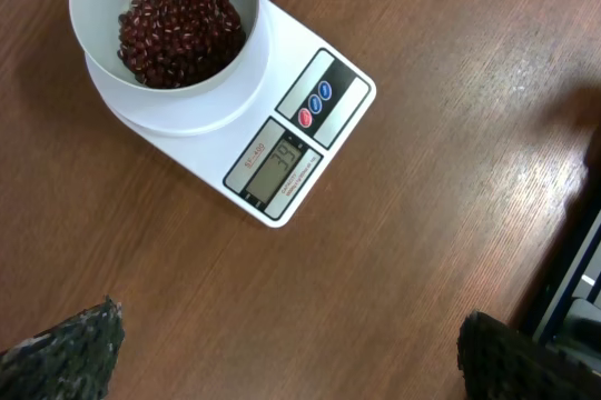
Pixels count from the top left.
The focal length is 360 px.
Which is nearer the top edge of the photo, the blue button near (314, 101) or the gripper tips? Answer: the blue button near (314, 101)
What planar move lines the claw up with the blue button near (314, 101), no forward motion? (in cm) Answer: right: 1.5 cm, up: 1.3 cm
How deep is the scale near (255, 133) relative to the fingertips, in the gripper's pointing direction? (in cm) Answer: about 21.8 cm
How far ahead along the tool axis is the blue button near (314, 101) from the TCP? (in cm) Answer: about 23.8 cm
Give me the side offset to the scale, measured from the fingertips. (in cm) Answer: left: 3.3 cm
